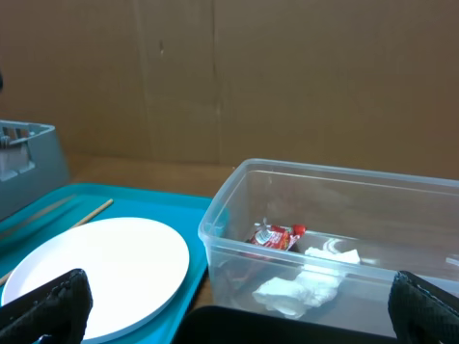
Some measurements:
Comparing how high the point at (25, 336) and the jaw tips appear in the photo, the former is lower.
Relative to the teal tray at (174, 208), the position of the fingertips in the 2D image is lower.
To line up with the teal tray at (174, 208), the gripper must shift left.
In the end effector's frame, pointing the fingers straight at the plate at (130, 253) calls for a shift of 132 mm to the left and 176 mm down.
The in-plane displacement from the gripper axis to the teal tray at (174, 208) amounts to 102 mm to the left and 182 mm down.
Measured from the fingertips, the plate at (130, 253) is 318 mm away.
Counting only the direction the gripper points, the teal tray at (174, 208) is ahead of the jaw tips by 346 mm.
